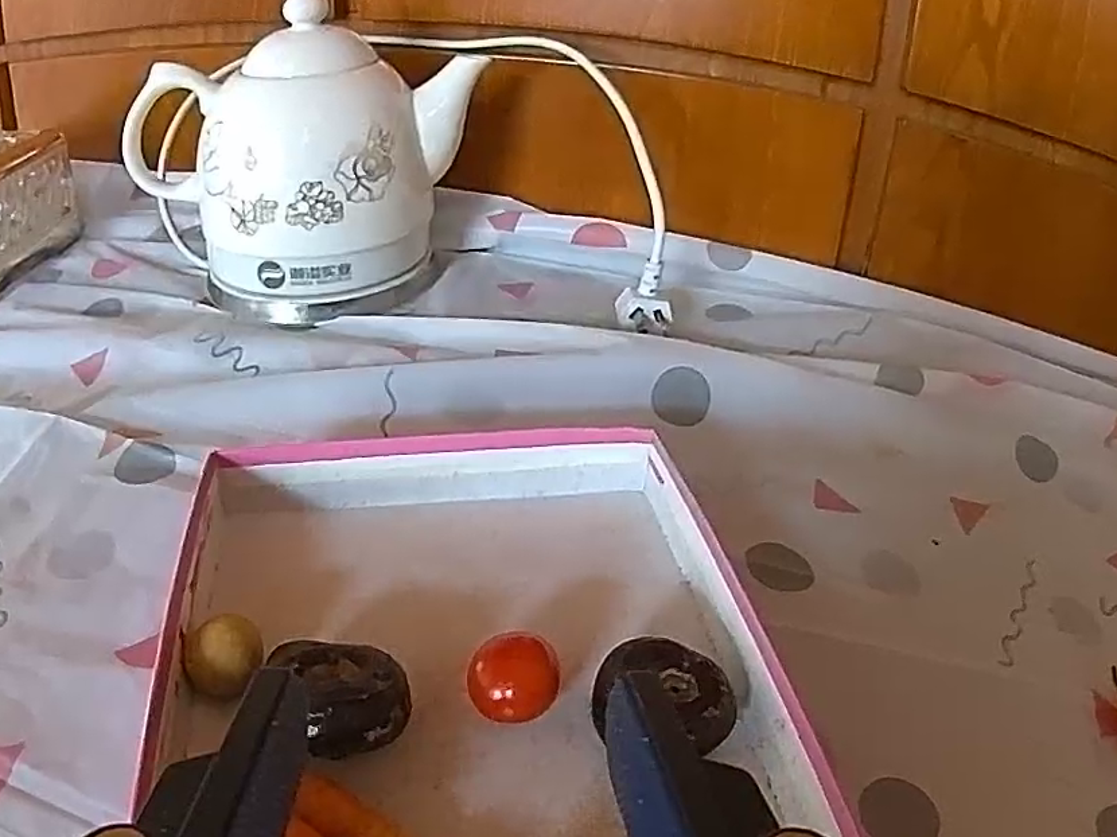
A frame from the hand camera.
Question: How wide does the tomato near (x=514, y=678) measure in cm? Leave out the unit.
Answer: 2.8

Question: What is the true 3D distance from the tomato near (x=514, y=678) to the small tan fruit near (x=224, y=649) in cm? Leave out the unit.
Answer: 9.1

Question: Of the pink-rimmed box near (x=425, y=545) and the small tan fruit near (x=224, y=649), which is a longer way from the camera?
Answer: pink-rimmed box

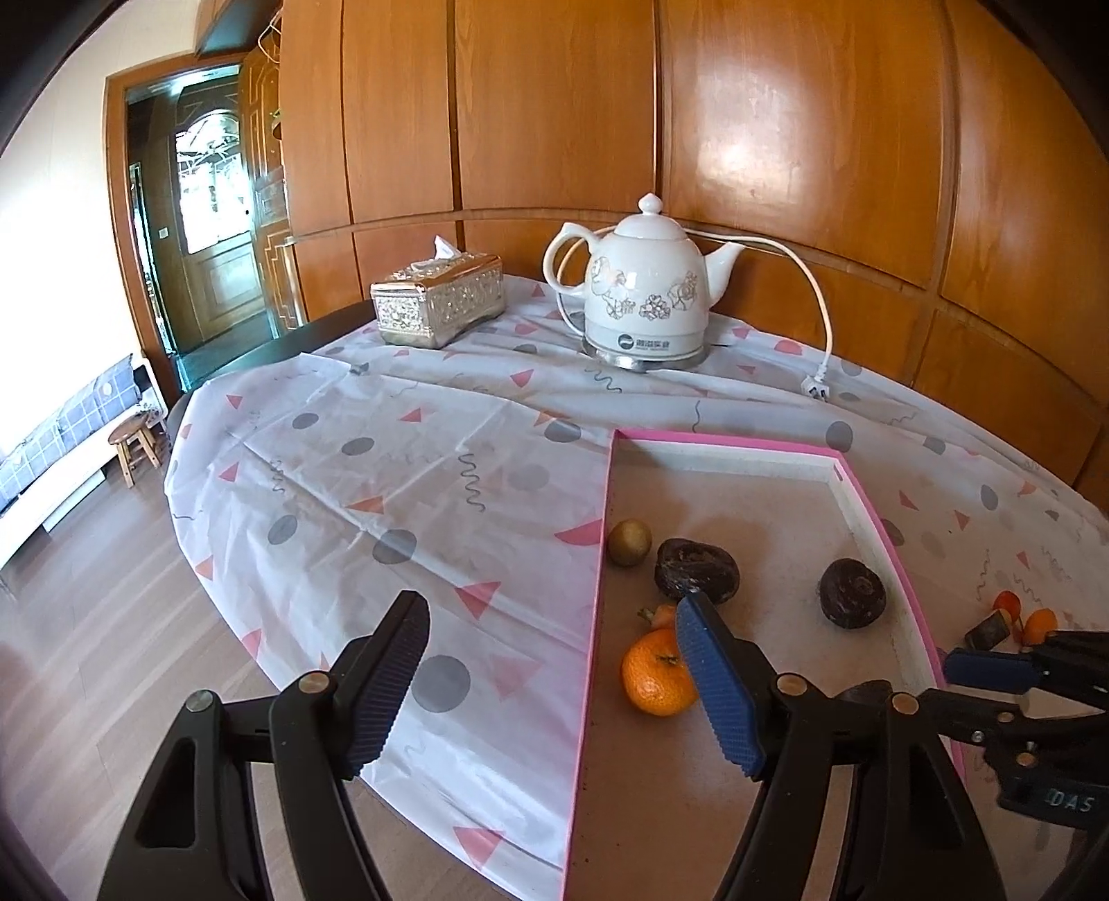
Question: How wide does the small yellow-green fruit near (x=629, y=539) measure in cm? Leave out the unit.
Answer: 2.5

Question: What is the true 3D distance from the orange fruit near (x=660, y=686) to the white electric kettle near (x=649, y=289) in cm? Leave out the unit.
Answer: 37.9

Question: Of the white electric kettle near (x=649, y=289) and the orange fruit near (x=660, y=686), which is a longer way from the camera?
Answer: white electric kettle

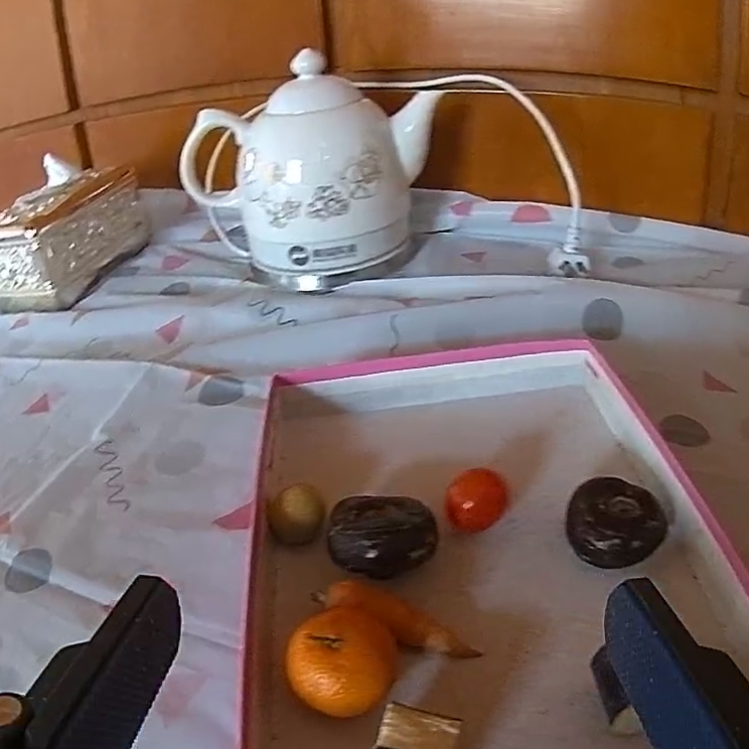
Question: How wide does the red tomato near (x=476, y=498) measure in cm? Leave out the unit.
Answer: 2.8

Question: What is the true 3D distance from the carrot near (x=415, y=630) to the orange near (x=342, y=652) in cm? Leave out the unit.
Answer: 3.9

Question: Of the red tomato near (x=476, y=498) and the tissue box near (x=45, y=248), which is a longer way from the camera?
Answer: tissue box

